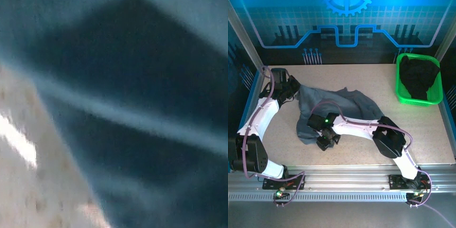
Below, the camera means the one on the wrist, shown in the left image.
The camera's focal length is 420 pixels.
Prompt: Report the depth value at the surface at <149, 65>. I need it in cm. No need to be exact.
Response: ~10 cm

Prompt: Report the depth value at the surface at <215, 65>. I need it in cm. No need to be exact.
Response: ~10 cm

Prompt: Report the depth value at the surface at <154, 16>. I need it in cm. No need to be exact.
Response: ~10 cm

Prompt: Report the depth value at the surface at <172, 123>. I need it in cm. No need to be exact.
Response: ~10 cm

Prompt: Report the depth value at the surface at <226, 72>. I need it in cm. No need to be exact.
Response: ~10 cm

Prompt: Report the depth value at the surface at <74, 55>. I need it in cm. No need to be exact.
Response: ~10 cm

